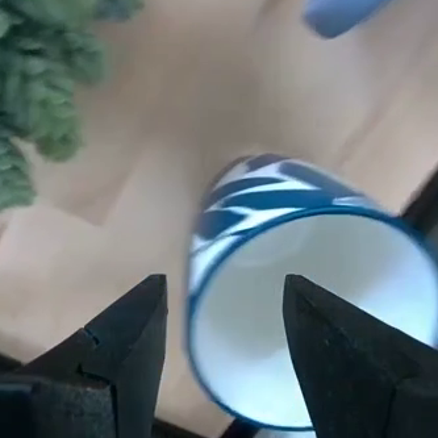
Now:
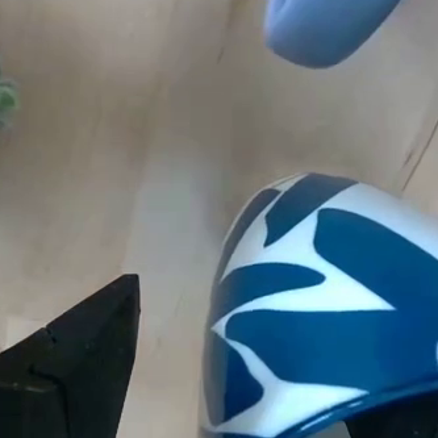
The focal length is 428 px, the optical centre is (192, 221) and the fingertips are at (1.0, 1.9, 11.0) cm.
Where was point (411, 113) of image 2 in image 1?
[353, 115]
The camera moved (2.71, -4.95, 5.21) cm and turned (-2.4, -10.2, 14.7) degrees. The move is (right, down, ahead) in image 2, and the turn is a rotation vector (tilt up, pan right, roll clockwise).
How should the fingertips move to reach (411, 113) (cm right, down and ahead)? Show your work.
In image 1: (353, 115)
Lens distortion: small
Corrected for the turn = (353, 115) rotated by (2.4, 10.2, -14.7) degrees = (410, 35)
Disparity in y = 35 - 113 = -78 px
Pixels from centre = 35 - 221 = -186 px
Depth = (focal length · move down - pixels from centre · move ahead) / disparity = (428 · (-4.95) - (-186) · 5.21) / (-78) = (-2118.6 - (-969.06)) / (-78) = -1149.54 / (-78) = 14.7 cm
Right of the camera = (x - centre x) · depth / focal length = (411 - 192) · 14.7 / 428 = 7.5 cm
Down from the camera = (y - centre y) · depth / focal length = (113 - 221) · 14.7 / 428 = -3.7 cm
From the fingertips = (right, down, depth) - fingertips = (7.5, -3.7, 14.7) - (1.0, 1.9, 11.0) = (6.5, -5.6, 3.7) cm
Would closing now pinch that exact spot? no
